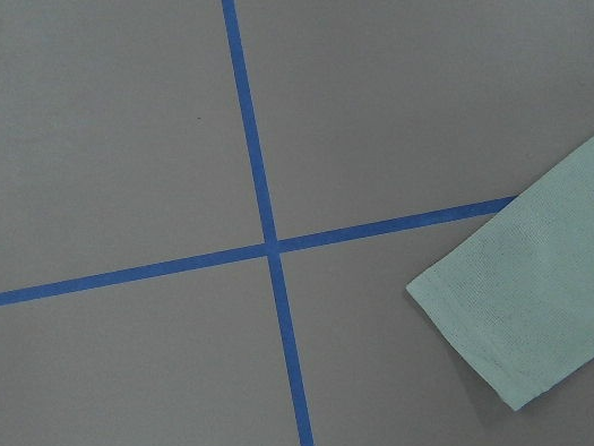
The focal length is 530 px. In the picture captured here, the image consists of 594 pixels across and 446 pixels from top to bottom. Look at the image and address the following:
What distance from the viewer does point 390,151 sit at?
16.05 inches

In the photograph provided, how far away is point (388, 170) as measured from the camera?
406 millimetres

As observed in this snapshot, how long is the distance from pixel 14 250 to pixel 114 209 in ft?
0.285

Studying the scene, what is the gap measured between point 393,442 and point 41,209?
0.325m

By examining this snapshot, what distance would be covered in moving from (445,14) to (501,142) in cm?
11.0

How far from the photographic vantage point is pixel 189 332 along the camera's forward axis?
401 mm

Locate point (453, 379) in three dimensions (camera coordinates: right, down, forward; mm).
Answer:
(115, 116, 386)

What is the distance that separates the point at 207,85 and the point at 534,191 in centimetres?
26.5

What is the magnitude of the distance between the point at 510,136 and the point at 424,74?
0.266 feet

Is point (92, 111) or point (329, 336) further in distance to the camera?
point (92, 111)

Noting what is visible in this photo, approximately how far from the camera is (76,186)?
418 millimetres

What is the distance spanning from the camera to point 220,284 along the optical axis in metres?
0.403

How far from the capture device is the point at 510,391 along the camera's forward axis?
371 millimetres

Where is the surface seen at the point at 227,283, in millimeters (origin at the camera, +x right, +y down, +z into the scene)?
(-53, 47, 403)

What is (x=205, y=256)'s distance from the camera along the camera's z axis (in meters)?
0.407

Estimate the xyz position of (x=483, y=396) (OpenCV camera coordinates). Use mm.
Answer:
(137, 128, 384)

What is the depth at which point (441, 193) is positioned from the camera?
1.319 feet

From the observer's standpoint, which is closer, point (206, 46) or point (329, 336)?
point (329, 336)

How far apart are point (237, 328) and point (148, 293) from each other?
7.4cm

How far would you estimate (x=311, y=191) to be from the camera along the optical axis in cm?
40.8
